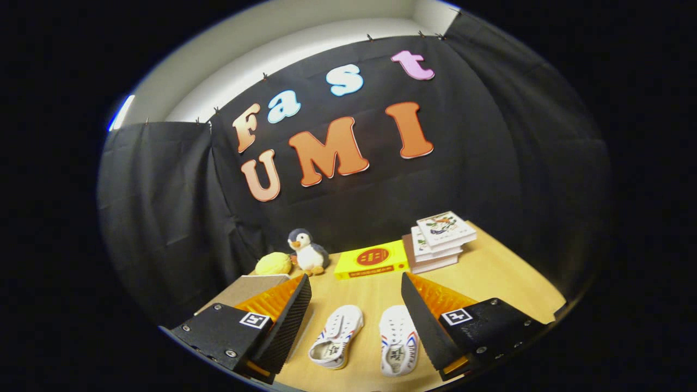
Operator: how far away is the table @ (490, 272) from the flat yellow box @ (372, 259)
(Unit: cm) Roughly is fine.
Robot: About 40 cm, straight-line.
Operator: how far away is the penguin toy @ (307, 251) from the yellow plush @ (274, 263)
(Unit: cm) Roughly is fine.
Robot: About 16 cm, straight-line.
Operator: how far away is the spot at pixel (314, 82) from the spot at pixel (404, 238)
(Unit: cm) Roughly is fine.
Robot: About 104 cm, straight-line.
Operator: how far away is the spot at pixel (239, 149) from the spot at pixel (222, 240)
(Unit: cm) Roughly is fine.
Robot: About 72 cm, straight-line.
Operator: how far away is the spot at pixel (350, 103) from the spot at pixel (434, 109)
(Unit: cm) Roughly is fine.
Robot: About 41 cm, straight-line.
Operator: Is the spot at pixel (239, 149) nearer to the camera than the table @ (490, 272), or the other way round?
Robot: That's the table @ (490, 272).
